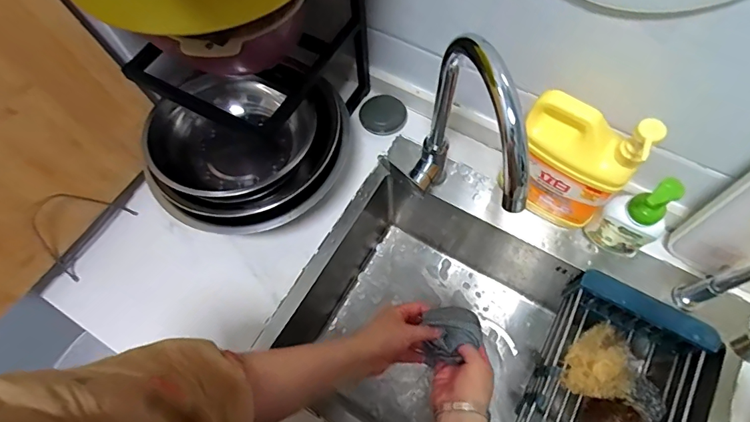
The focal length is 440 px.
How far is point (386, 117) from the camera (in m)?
0.77
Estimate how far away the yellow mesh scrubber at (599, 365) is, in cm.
66.0
